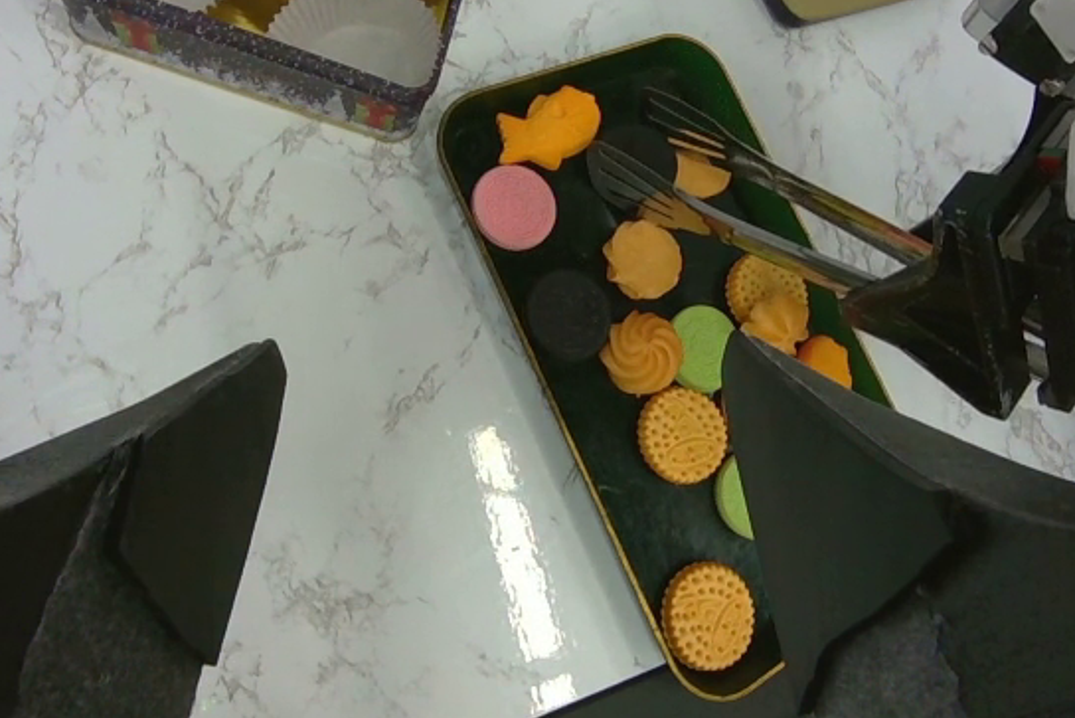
Operator: Which way should the camera pan to bring the round orange cookie at x=708, y=606 to the centre of the view, right or left?
Robot: right
Operator: Using only one horizontal arrow key, which one, left or right, walks a crosshair from the pink cookie at x=516, y=208 onto the round orange cookie at x=708, y=606?
Robot: right
